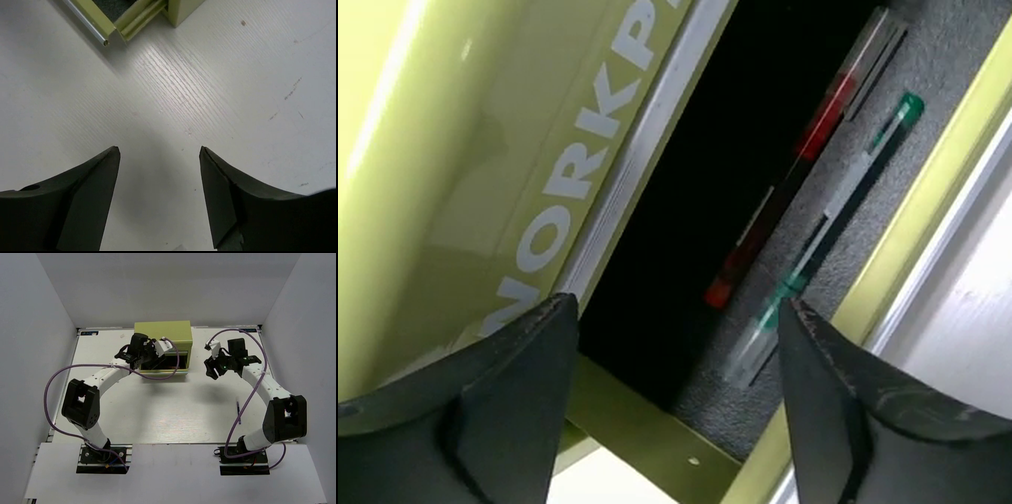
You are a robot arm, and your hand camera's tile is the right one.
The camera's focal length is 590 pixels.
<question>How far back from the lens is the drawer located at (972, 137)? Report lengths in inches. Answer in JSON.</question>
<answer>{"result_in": 7.0}</answer>
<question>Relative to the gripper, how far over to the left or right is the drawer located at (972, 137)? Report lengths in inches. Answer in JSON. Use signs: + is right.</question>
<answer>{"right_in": 3.5}</answer>
